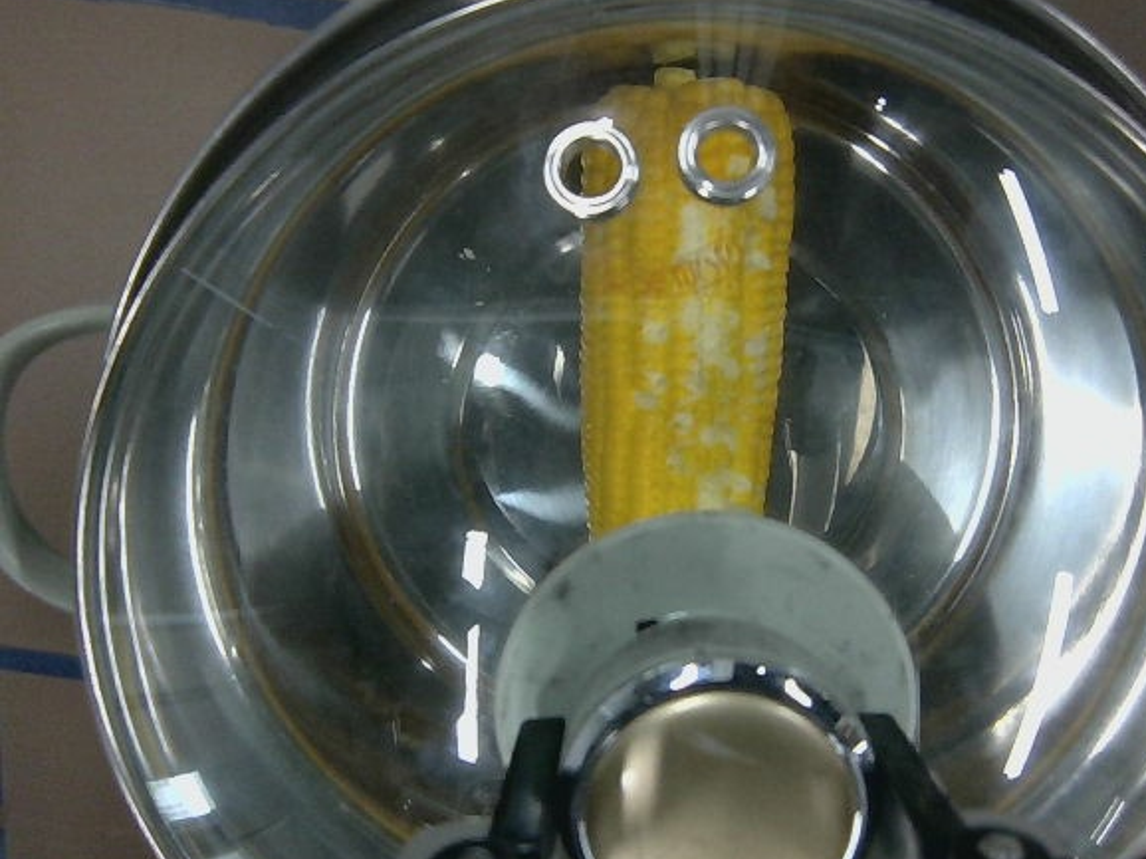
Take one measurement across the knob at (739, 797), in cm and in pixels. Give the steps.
True span ≈ 3.8 cm
Edge pixels: (577, 797), (865, 797)
Apparent span = 865 − 577 = 288 px
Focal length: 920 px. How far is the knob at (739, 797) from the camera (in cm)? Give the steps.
Distance from the camera = focal length × true span / apparent span = 920 × 3.8 / 288 = 12.1 cm
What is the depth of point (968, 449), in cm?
25.9
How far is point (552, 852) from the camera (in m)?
0.130
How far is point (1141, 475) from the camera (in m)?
0.205
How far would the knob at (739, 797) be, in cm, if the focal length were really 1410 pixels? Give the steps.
Distance from the camera = focal length × true span / apparent span = 1410 × 3.8 / 288 = 18.6 cm
